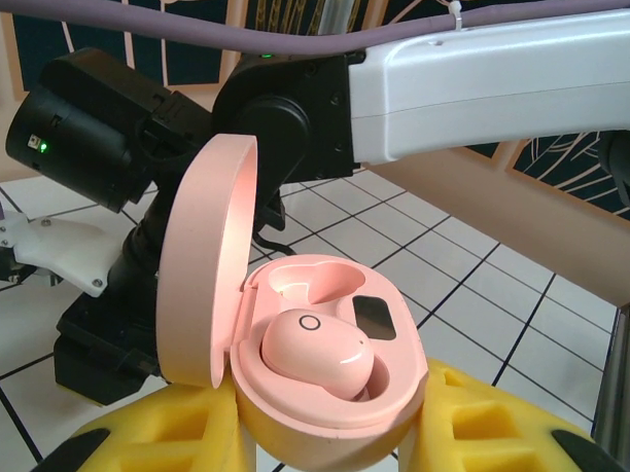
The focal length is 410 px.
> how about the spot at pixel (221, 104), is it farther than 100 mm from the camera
yes
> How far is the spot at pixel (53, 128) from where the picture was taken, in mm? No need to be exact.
191 mm
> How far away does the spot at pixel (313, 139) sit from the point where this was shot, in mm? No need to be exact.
193 mm
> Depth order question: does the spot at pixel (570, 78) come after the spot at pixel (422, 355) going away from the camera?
yes
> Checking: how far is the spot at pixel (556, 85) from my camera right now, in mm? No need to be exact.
191 mm
